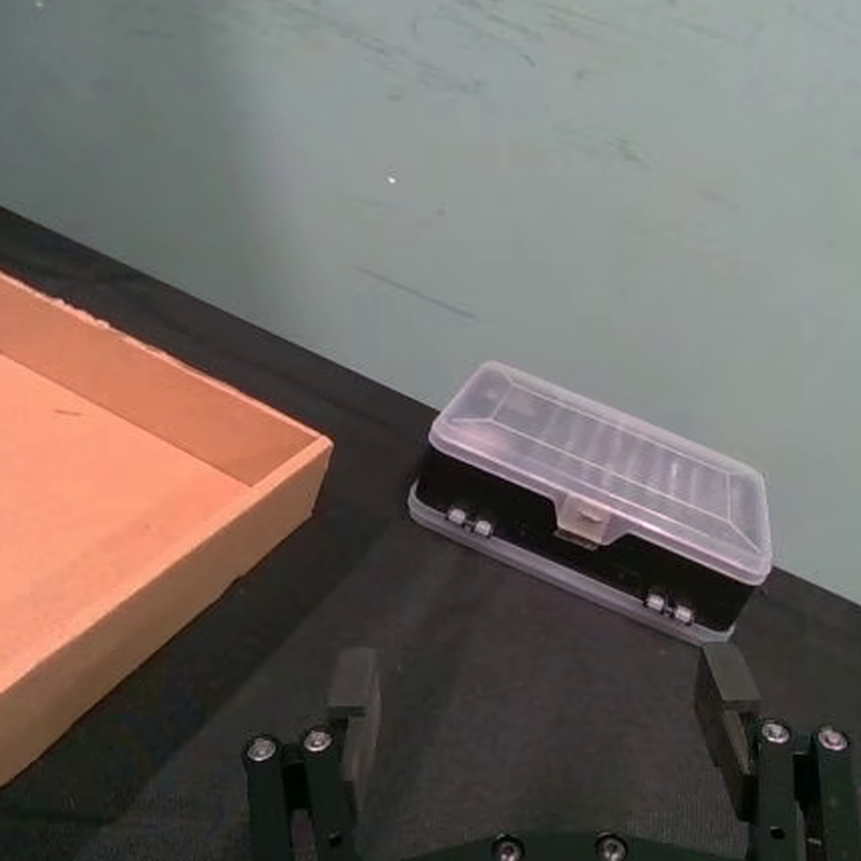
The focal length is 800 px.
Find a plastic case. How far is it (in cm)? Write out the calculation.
Position in the image: (602, 501)
Opposite edges: (429, 434), (767, 575)
Span in pixels = sqrt((767 - 429)**2 + (575 - 434)**2) = 366 px
Real span ~ 15.0 cm
Depth = focal length * real span / span in pixels = 800 * 15.0 / 366 = 32.8 cm
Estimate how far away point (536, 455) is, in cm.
34.9
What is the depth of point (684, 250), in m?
0.631
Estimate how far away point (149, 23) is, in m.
0.720
